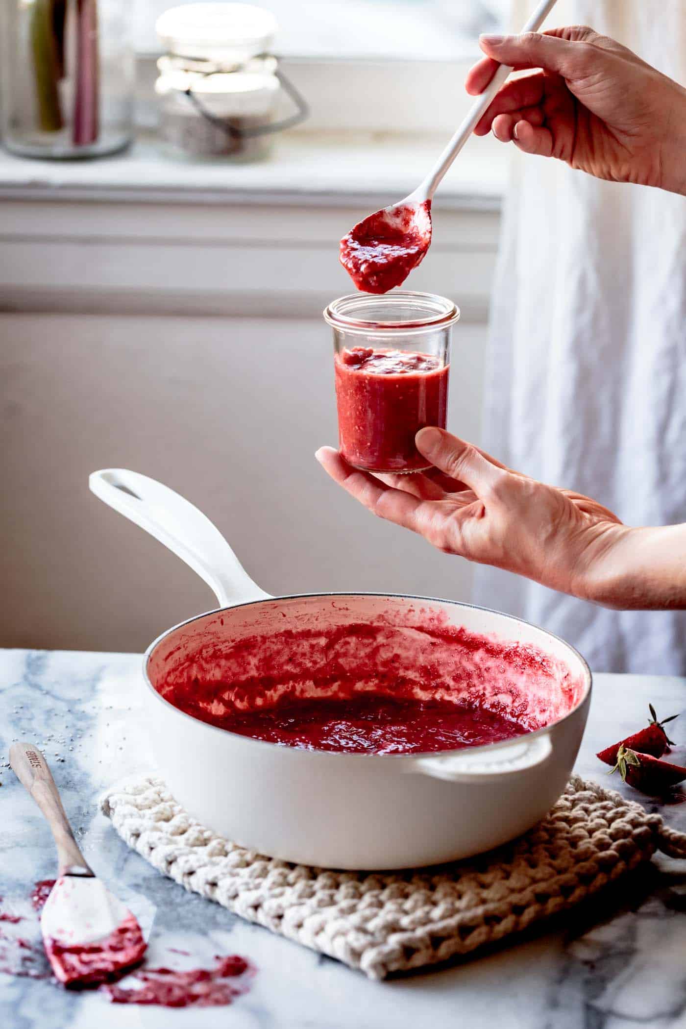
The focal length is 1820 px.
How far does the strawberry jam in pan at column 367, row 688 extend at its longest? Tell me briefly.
Around 0.203 metres long.
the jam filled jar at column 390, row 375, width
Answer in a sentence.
It's about 0.060 metres across.
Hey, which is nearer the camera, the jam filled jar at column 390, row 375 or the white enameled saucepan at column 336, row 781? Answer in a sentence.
I'd say the white enameled saucepan.
